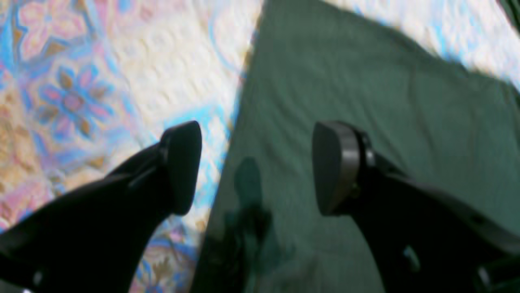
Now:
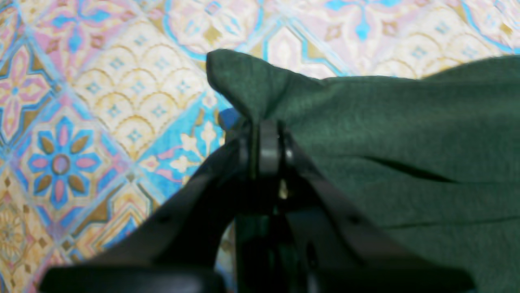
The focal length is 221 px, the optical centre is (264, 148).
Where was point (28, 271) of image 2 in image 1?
[2, 190]
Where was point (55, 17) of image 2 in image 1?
out of view
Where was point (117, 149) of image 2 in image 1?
[133, 109]
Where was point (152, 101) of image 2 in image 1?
[179, 83]
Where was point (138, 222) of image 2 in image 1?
hidden
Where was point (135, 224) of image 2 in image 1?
hidden
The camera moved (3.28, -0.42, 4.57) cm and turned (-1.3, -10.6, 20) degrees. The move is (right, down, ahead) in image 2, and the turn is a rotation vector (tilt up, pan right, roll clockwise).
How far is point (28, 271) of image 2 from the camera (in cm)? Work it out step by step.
Match in image 1: (2, 190)
Lens distortion: too large to triangulate
Depth by eye ≈ 18.8 cm
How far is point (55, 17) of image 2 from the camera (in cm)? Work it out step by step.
Match in image 1: out of view, so can't triangulate
Depth by eye ≈ 20.3 cm
